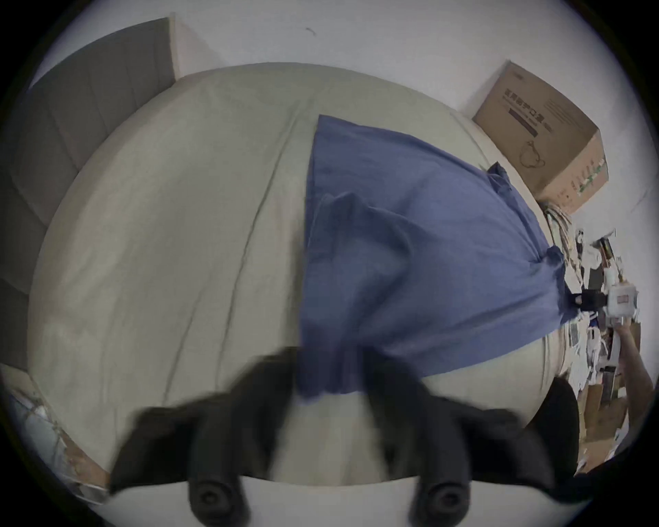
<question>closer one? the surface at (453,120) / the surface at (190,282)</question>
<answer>the surface at (190,282)</answer>
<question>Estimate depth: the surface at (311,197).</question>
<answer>194 millimeters</answer>
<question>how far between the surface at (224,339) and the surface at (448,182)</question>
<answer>360 millimeters</answer>
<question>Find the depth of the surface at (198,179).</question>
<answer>180 millimeters</answer>
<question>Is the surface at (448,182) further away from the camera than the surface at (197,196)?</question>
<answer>yes</answer>
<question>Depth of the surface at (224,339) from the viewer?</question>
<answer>130 millimeters</answer>
